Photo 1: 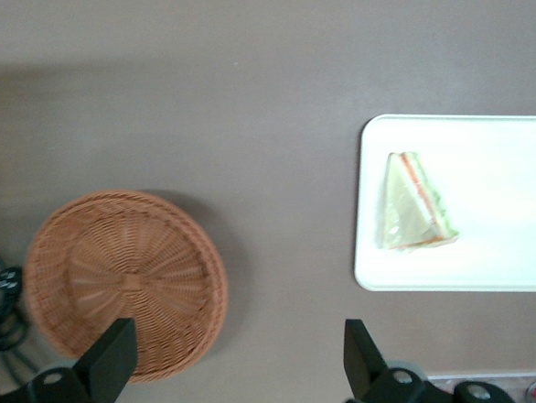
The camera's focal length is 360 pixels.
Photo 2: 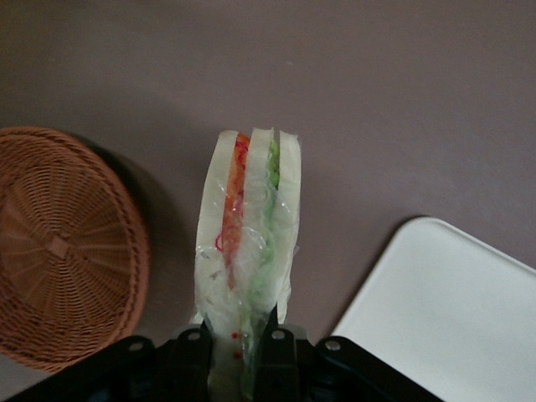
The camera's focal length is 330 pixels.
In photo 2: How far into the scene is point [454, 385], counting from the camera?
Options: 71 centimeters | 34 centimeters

34 centimeters

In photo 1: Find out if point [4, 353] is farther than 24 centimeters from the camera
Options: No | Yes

Yes

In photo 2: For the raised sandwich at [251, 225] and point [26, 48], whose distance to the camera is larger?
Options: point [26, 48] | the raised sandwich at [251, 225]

point [26, 48]

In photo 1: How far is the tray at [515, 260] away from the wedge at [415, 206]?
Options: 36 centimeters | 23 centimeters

23 centimeters

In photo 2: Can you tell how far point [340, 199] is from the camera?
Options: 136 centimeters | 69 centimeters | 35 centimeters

35 centimeters

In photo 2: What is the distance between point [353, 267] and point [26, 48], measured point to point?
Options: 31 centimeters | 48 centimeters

48 centimeters

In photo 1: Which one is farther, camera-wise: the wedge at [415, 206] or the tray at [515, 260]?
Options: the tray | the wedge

the tray

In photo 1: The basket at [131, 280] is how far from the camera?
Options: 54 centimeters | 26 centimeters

54 centimeters

